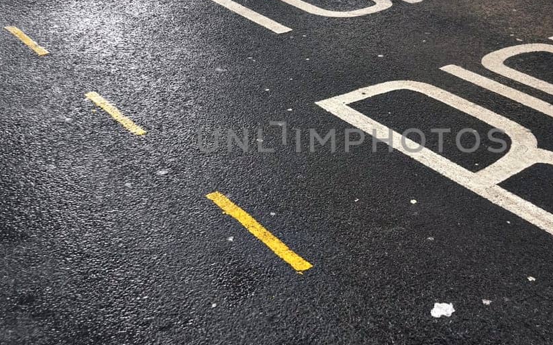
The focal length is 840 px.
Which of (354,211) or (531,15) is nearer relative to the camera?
(354,211)

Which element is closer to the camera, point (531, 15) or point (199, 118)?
point (199, 118)

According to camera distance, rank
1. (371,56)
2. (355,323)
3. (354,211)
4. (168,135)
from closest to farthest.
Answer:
(355,323), (354,211), (168,135), (371,56)

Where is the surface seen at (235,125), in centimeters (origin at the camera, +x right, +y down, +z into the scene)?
(-26, -30, 528)

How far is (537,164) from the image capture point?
184 inches

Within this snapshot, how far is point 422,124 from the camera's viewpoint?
5155mm

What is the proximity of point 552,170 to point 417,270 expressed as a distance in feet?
4.18

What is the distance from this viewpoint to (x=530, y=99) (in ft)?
17.8

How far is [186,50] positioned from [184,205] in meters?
2.33

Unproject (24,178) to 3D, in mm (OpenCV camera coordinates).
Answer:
(-1377, 31, 4749)

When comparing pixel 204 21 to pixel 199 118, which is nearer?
pixel 199 118

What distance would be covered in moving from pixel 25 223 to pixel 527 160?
8.95ft

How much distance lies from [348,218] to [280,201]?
40 cm

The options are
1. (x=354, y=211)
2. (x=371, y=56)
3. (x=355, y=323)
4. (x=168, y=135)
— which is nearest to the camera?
(x=355, y=323)

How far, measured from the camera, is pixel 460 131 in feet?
16.6

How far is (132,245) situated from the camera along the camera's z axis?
409 cm

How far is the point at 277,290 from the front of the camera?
372 cm

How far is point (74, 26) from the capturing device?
23.0 ft

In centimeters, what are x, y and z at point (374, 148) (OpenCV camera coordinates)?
(58, -14, 490)

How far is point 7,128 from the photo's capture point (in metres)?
5.35

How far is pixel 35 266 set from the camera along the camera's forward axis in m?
3.98

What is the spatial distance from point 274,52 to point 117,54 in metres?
1.19

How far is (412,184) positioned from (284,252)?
36.7 inches
